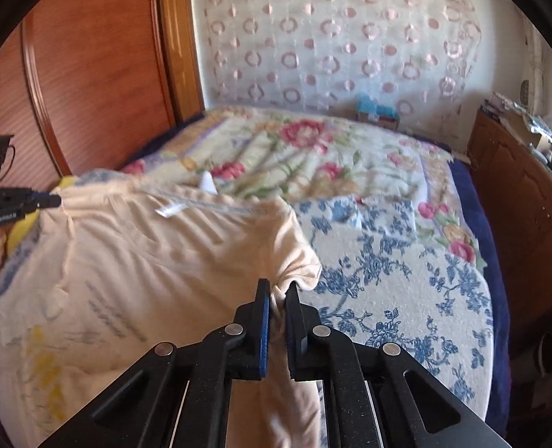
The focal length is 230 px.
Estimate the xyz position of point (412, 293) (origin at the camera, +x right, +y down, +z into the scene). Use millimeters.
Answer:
(111, 56, 154)

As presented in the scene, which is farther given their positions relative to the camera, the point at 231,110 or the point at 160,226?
the point at 231,110

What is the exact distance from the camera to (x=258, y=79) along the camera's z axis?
1661mm

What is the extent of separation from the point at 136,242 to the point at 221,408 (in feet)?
0.670

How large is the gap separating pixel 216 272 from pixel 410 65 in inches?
72.88

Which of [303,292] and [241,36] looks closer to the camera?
[303,292]

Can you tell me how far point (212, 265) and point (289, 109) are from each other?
6.228ft

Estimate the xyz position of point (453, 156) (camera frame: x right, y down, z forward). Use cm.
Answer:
(93.4, -36.0, 89.1)

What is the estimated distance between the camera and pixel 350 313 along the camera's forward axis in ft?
0.487

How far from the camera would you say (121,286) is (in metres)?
0.165

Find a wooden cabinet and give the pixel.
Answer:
[524,218]

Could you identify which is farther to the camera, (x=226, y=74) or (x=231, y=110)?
(x=226, y=74)

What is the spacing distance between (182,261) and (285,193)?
1.624 ft

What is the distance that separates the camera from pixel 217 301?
155mm

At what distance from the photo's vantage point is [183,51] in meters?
1.440

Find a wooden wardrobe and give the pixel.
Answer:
(89, 79)

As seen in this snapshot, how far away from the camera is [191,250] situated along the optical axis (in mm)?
189

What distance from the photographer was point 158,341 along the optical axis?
0.436 feet

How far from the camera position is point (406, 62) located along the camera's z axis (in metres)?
1.135
